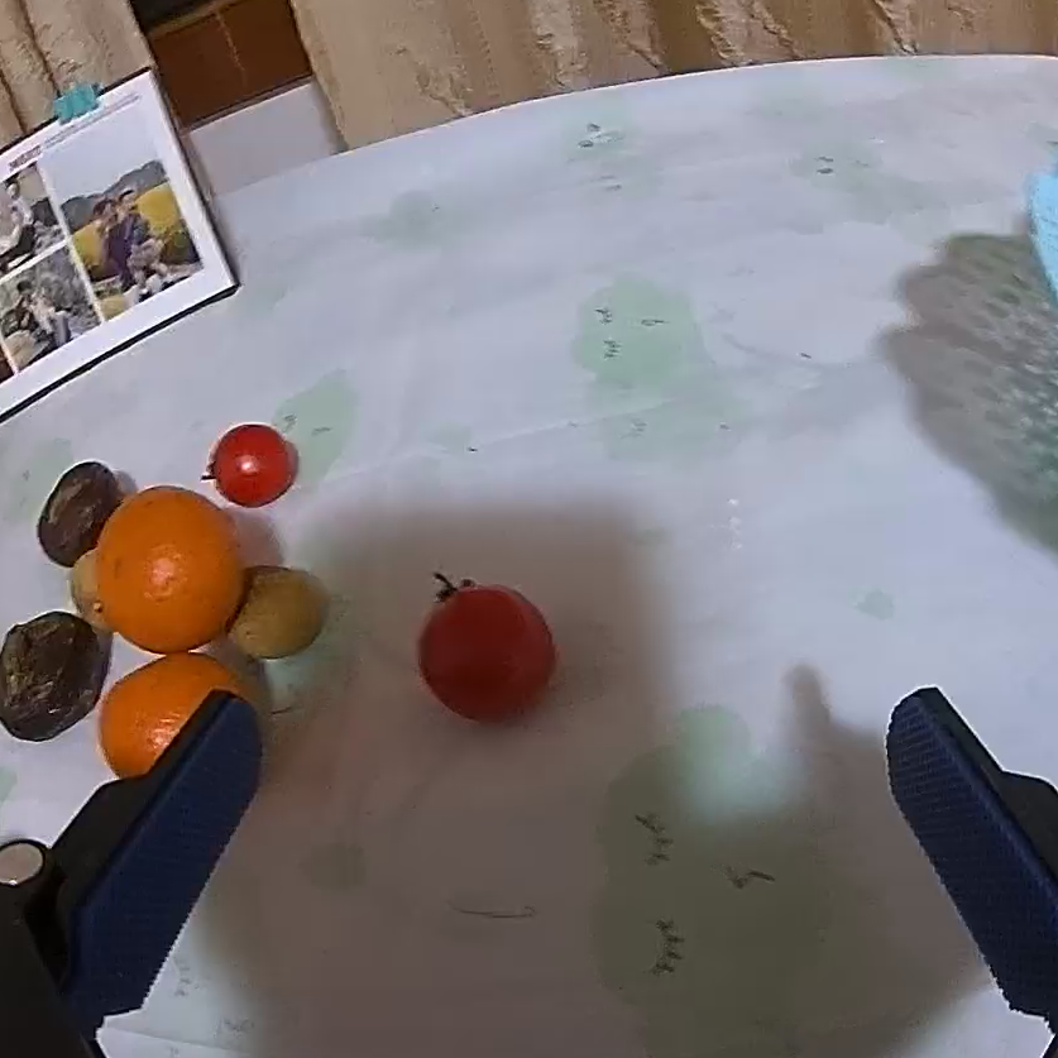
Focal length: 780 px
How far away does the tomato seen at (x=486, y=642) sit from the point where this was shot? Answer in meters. ~0.153 m.
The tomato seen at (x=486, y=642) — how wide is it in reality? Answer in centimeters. ~2.8 cm.
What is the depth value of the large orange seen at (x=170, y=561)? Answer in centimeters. ~15.6 cm.
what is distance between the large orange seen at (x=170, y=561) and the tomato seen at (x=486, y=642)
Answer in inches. ~2.9 in.
